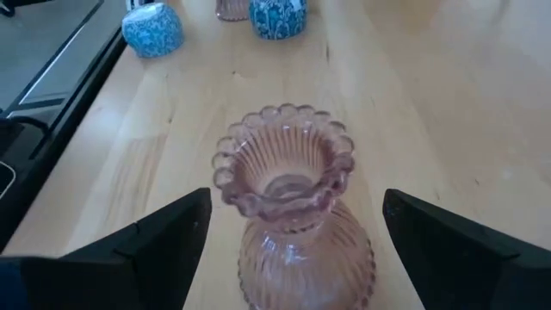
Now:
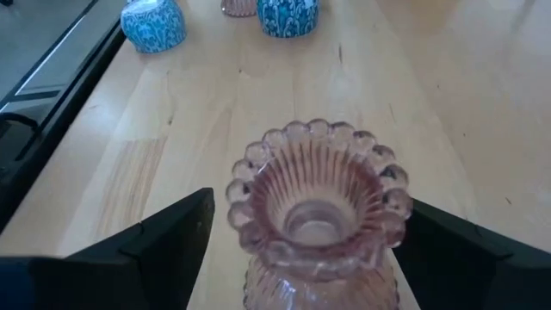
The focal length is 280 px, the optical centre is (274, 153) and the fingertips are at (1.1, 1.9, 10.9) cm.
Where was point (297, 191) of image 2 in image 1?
[275, 166]
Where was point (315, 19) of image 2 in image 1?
[304, 21]
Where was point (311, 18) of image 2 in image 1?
[299, 20]
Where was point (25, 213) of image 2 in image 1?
[39, 207]
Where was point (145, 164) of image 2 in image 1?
[148, 159]
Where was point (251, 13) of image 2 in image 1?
[244, 17]
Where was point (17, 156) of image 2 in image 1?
[31, 155]
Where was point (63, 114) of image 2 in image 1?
[70, 117]
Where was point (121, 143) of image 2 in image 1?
[126, 141]
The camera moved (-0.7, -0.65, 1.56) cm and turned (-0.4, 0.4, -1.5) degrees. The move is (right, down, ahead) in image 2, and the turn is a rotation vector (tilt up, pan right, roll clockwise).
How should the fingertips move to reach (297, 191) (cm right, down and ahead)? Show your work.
Match in image 1: (275, 166)
Lens distortion: small
Without the rotation = (275, 166) rotated by (0.4, -0.4, 1.5) degrees = (273, 164)
Shift in y = 164 - 191 = -27 px
Pixels from centre = 164 - 153 = 11 px
Depth = (focal length · move down - pixels from centre · move ahead) / shift = (280 · (-0.65) - 11 · 1.56) / (-27) = (-182 - 17.16) / (-27) = -199.16 / (-27) = 7.4 cm
Right of the camera = (x - centre x) · depth / focal length = (297 - 274) · 7.4 / 280 = 0.6 cm
Down from the camera = (y - centre y) · depth / focal length = (191 - 153) · 7.4 / 280 = 1.0 cm
From the fingertips = (right, down, depth) - fingertips = (0.6, 1.0, 7.4) - (1.1, 1.9, 10.9) = (-0.5, -0.9, -3.5) cm
Would the fingertips close on that exact spot? no
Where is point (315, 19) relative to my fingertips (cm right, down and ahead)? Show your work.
Match in image 1: (304, 21)
Lens distortion: small
Without the rotation = (304, 21) rotated by (0.4, -0.4, 1.5) degrees = (306, 20)
Shift in x = 306 - 315 = -9 px, too small to triangulate
Depth ≈ 26.4 cm
Right of the camera = (x - centre x) · depth / focal length = (315 - 274) · 26.4 / 280 = 3.9 cm
Down from the camera = (y - centre y) · depth / focal length = (19 - 153) · 26.4 / 280 = -12.6 cm
From the fingertips = (right, down, depth) - fingertips = (3.9, -12.6, 26.4) - (1.1, 1.9, 10.9) = (2.8, -14.5, 15.5) cm
Would the fingertips close on that exact spot? no
